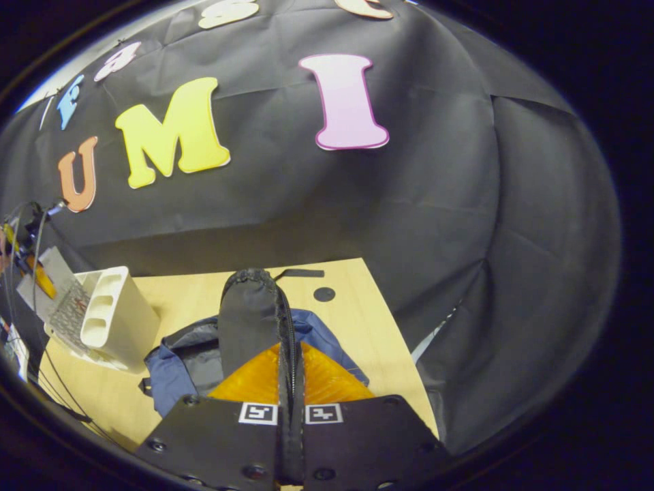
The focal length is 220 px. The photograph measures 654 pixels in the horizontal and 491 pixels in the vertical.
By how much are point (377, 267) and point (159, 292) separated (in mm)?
721

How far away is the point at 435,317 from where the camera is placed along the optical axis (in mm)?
833

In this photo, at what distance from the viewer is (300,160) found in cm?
49.3

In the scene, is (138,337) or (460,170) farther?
(460,170)

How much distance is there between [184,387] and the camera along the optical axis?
26.4 centimetres

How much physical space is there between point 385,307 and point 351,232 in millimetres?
252

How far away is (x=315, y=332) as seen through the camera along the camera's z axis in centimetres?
39.8

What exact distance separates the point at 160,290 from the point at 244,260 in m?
0.327

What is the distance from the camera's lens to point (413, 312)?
80.7 cm

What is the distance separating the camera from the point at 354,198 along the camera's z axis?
0.565 metres

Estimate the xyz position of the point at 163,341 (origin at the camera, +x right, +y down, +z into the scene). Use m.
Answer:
(-0.326, 0.218, 0.326)

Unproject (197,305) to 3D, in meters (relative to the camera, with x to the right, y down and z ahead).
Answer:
(-0.354, 0.183, 0.526)

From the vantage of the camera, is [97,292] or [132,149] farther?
[132,149]

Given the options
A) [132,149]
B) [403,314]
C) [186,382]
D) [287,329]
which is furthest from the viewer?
[403,314]

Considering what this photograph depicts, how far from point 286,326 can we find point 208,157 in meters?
0.535

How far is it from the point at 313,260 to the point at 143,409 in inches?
25.88

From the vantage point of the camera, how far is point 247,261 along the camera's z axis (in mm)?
658

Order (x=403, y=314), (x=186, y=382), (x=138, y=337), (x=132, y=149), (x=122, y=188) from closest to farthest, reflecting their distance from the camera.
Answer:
1. (x=186, y=382)
2. (x=138, y=337)
3. (x=132, y=149)
4. (x=122, y=188)
5. (x=403, y=314)

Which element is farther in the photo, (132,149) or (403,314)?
(403,314)

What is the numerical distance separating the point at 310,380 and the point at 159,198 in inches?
26.66

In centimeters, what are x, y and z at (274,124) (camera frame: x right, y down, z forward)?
(-10.5, -32.4, 44.5)

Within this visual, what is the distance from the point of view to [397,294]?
0.751 meters

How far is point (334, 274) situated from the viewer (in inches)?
25.29
